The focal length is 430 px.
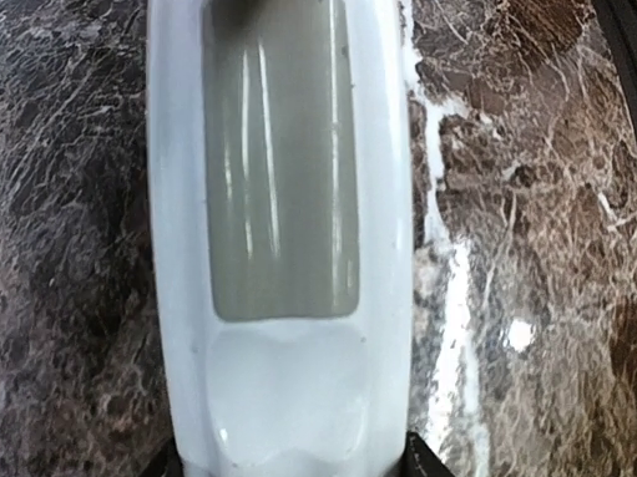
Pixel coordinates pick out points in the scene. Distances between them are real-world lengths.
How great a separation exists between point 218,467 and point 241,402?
16mm

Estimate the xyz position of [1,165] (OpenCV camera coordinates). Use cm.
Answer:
(-11.4, -2.6, 12.3)

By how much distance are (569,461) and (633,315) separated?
0.056m

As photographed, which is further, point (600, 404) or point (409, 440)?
point (600, 404)

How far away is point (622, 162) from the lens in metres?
0.146

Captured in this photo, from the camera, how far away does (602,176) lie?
0.142 meters

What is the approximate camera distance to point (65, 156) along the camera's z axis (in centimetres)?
12.6

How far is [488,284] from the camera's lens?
0.121 metres

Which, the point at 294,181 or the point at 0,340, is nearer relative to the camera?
the point at 294,181

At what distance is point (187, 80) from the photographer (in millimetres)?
67

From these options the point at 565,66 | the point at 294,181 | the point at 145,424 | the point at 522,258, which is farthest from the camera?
the point at 565,66

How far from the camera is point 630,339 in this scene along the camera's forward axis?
0.383 ft

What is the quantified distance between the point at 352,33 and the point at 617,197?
13.2cm

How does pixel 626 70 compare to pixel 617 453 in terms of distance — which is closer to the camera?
pixel 617 453

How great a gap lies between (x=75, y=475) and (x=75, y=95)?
13.1 cm

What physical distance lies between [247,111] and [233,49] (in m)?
0.011

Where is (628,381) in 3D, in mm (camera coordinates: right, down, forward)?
(104, 47, 111)

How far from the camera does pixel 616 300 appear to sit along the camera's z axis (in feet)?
0.400

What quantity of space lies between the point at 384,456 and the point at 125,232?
0.093m

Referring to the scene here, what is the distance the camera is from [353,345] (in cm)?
7.5

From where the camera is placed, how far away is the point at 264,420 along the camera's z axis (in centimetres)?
7.4

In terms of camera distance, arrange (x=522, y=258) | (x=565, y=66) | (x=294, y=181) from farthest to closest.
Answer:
(x=565, y=66) → (x=522, y=258) → (x=294, y=181)

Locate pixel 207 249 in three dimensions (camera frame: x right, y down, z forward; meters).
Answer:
(-0.019, 0.002, 0.070)
